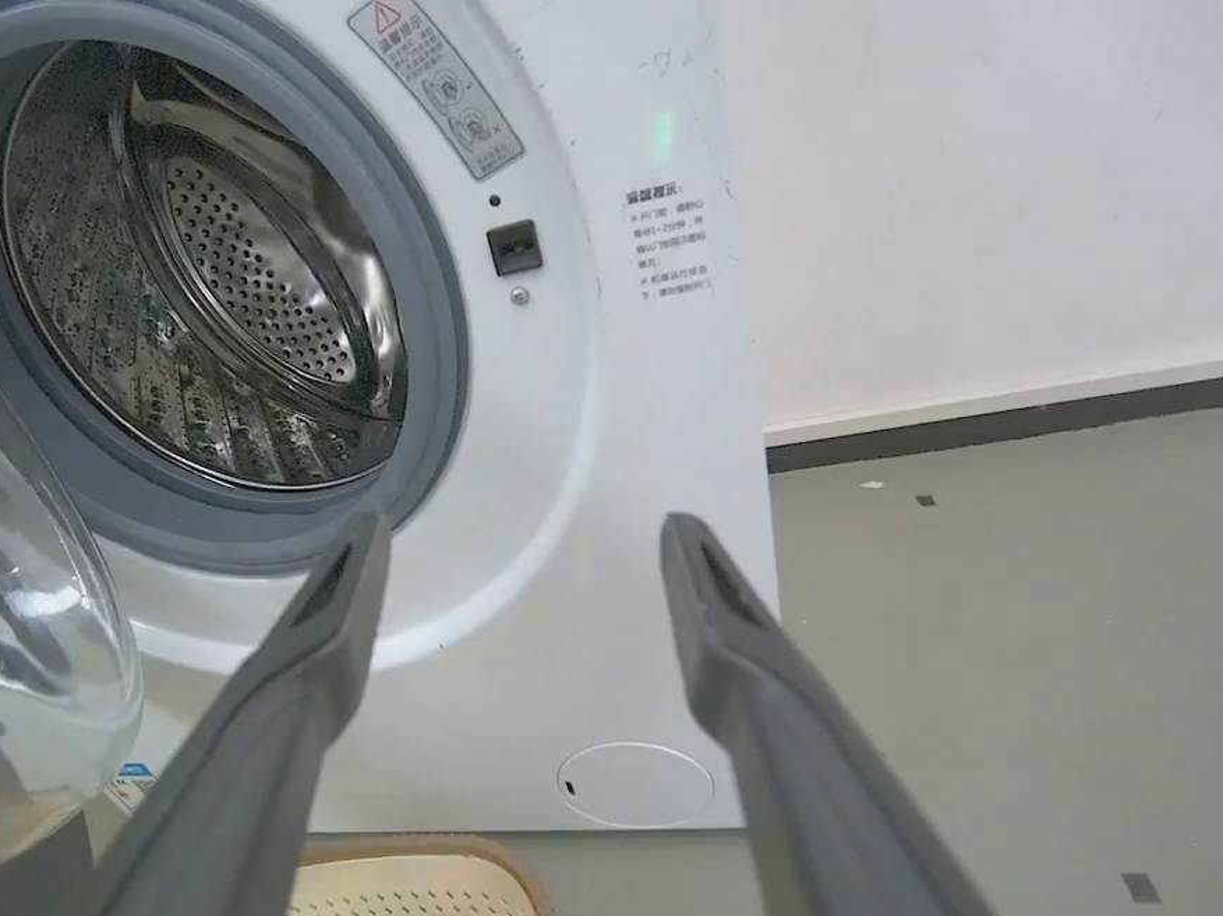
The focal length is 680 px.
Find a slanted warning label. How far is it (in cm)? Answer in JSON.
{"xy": [667, 220], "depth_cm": 27.8}
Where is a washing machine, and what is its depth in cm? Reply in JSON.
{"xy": [314, 239], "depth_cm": 70.9}
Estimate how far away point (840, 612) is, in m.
0.697
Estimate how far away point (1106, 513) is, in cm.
70.2
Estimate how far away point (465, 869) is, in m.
0.441
